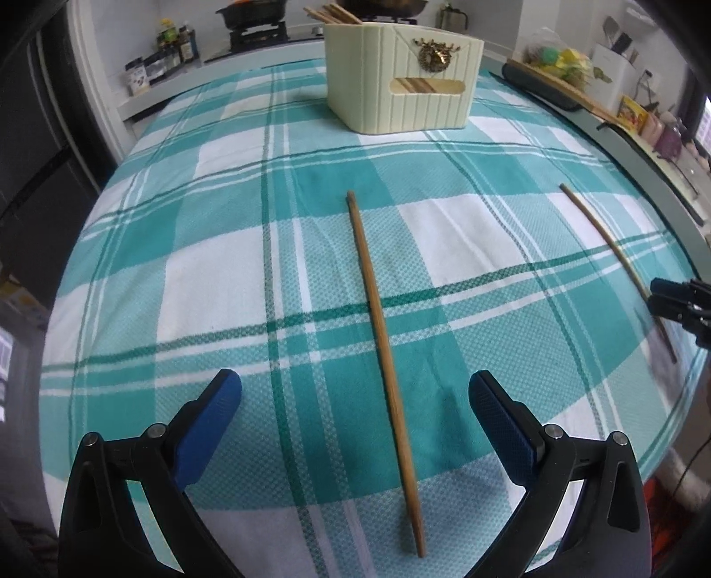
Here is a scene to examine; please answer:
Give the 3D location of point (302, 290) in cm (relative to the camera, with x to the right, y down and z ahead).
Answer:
(-2.9, -0.3, 15.5)

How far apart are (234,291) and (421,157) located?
199mm

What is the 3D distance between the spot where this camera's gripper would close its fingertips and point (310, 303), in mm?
43

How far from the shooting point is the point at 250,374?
0.13m

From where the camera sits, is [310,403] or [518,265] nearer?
[310,403]

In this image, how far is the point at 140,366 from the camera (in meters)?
0.13

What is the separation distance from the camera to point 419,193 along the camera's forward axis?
20.1 cm

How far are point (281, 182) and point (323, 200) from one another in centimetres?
4.5

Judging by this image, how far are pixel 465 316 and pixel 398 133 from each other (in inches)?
8.59

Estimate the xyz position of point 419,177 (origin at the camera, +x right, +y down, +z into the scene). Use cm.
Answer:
(5.6, -9.8, 21.2)

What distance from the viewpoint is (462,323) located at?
144 millimetres

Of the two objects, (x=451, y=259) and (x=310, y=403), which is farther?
(x=451, y=259)

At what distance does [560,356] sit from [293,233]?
0.621ft

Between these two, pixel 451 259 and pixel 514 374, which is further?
pixel 451 259

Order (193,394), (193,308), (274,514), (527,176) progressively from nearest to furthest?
(274,514) < (193,394) < (193,308) < (527,176)

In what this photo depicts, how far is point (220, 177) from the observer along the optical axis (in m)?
0.22

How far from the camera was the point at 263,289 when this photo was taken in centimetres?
15.6

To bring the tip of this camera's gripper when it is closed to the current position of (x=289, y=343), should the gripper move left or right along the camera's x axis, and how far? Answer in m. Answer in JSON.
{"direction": "left", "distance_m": 0.033}

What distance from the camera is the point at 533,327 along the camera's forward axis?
140 mm

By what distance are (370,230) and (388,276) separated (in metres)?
0.04

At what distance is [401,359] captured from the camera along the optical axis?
0.440 ft

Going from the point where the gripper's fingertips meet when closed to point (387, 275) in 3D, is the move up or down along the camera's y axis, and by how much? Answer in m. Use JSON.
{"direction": "up", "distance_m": 0.046}

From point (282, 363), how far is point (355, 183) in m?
0.15

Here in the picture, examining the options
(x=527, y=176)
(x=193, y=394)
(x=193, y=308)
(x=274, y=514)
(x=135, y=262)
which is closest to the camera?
(x=274, y=514)

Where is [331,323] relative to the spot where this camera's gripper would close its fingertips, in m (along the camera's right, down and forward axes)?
(-0.011, -0.019, 0.014)

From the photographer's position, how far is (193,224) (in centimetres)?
18.7

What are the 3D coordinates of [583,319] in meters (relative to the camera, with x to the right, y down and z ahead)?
(0.161, 0.018, 0.141)
